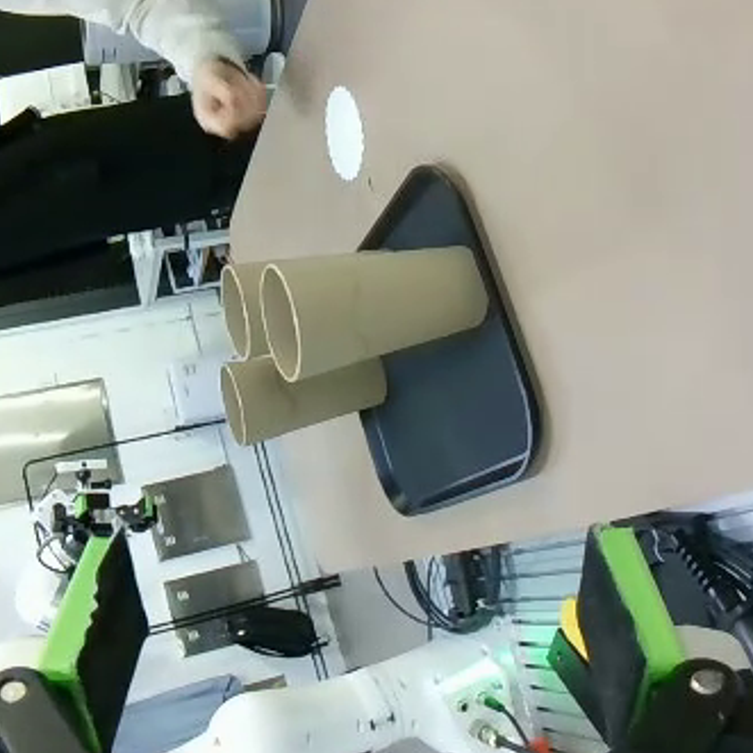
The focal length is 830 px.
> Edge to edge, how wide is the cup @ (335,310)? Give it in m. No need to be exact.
Roughly 0.07 metres.
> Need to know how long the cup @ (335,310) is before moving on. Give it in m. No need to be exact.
About 0.17 metres, I think.
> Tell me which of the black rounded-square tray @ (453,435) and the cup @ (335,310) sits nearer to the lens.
Closer: the cup
